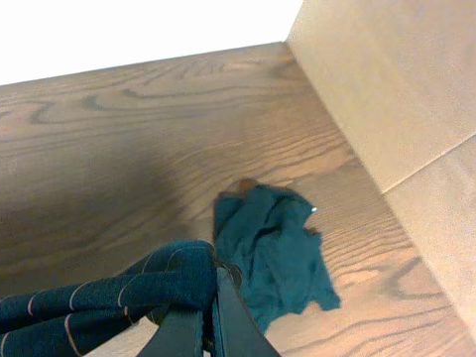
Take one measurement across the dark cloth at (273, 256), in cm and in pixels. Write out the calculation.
True span ≈ 18.6 cm
Endpoints: (253, 189), (289, 311)
Span in pixels = √((289 − 253)² + (311 − 189)²) = 127 px
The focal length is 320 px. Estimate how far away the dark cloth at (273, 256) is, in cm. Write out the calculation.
Depth = focal length × true span / span in pixels = 320 × 18.6 / 127 = 46.9 cm
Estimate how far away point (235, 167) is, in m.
0.571
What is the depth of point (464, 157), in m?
0.421
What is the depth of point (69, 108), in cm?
57.5
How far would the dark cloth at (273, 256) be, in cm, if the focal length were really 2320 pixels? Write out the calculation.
Depth = focal length × true span / span in pixels = 2320 × 18.6 / 127 = 339.8 cm
